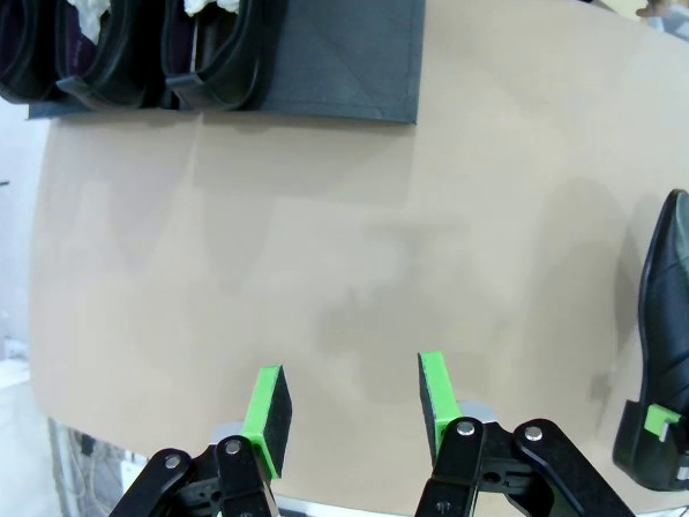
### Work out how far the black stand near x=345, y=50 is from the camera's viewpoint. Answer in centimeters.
roughly 32 centimeters

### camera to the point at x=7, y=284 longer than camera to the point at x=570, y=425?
yes

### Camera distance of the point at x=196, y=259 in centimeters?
roughly 41 centimeters

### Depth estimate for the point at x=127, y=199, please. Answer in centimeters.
roughly 42 centimeters

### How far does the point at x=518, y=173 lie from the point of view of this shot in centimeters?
roughly 38 centimeters

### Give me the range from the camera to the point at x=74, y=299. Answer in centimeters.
roughly 43 centimeters

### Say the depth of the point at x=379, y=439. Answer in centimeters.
roughly 39 centimeters

